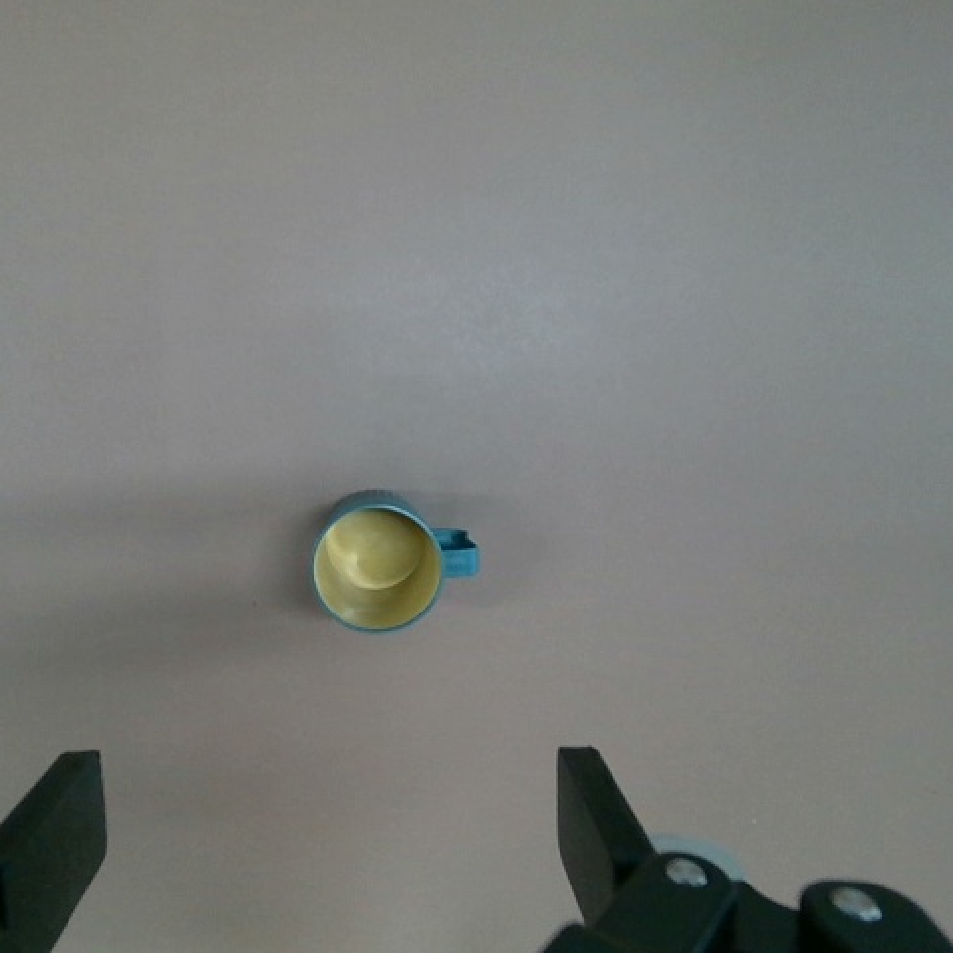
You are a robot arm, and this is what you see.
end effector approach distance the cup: 39.7 cm.
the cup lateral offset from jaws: Right 1.3 cm.
